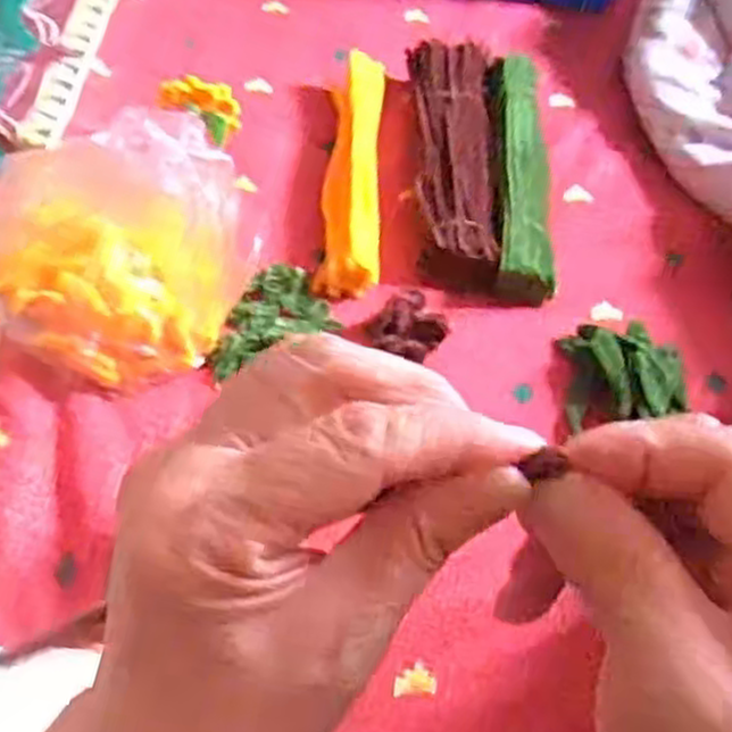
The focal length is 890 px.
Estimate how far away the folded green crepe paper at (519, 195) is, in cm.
81.5
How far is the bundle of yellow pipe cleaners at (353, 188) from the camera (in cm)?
80.9
